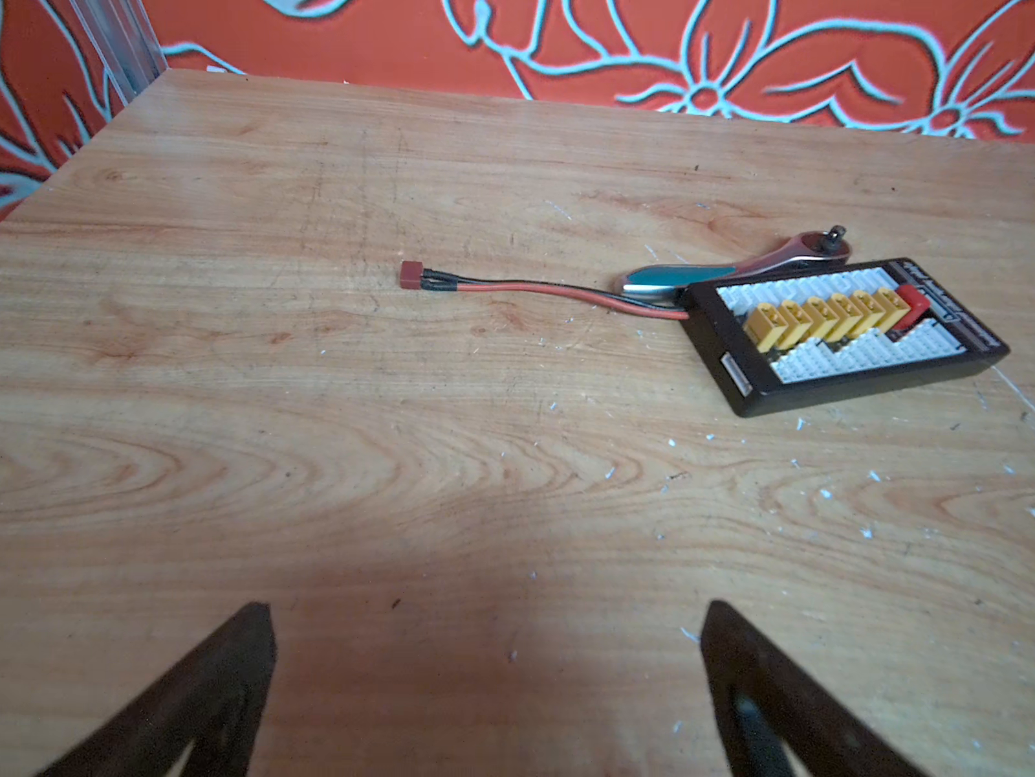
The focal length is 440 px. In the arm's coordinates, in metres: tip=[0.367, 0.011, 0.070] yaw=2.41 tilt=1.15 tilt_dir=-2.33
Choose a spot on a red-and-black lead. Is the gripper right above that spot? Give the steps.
Red-and-black lead: at (526, 289)
Spot straight below the gripper: (474, 664)
Error right in the image: about 0.027 m
Error up in the image: about 0.165 m
Image right, in the arm's axes = (cos(yaw), sin(yaw)) = (cos(2.41), sin(2.41)) = (-0.744, 0.668)
Image up, in the arm's axes = (-sin(yaw), cos(yaw)) = (-0.668, -0.744)
Move = error right * image right + error up * image up = 0.027 * (-0.744, 0.668) + 0.165 * (-0.668, -0.744) = (-0.130, -0.105) m
Goal = tip + move = (0.367, 0.011) + (-0.130, -0.105) = (0.237, -0.094) m
Length of the move = sqrt((-0.130)^2 + (-0.105)^2) = 0.167 m
Lined up (within 0.02 m)? 0.167 >= 0.02, so no
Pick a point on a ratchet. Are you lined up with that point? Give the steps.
Ratchet: at (729, 267)
Spot straight below the gripper: (474, 664)
Error right in the image: about 0.144 m
Error up in the image: about 0.182 m
Image right, in the arm's axes = (cos(yaw), sin(yaw)) = (cos(2.41), sin(2.41)) = (-0.744, 0.668)
Image up, in the arm's axes = (-sin(yaw), cos(yaw)) = (-0.668, -0.744)
Move = error right * image right + error up * image up = 0.144 * (-0.744, 0.668) + 0.182 * (-0.668, -0.744) = (-0.229, -0.039) m
Goal = tip + move = (0.367, 0.011) + (-0.229, -0.039) = (0.138, -0.028) m
Length of the move = sqrt((-0.229)^2 + (-0.039)^2) = 0.232 m
Lined up (within 0.02 m)? 0.232 >= 0.02, so no
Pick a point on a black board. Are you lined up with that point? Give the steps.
Black board: at (843, 331)
Spot straight below the gripper: (474, 664)
Error right in the image: about 0.174 m
Error up in the image: about 0.125 m
Image right, in the arm's axes = (cos(yaw), sin(yaw)) = (cos(2.41), sin(2.41)) = (-0.744, 0.668)
Image up, in the arm's axes = (-sin(yaw), cos(yaw)) = (-0.668, -0.744)
Move = error right * image right + error up * image up = 0.174 * (-0.744, 0.668) + 0.125 * (-0.668, -0.744) = (-0.213, 0.023) m
Goal = tip + move = (0.367, 0.011) + (-0.213, 0.023) = (0.154, 0.034) m
Length of the move = sqrt((-0.213)^2 + 0.023^2) = 0.214 m
Lined up (within 0.02 m)? 0.214 >= 0.02, so no
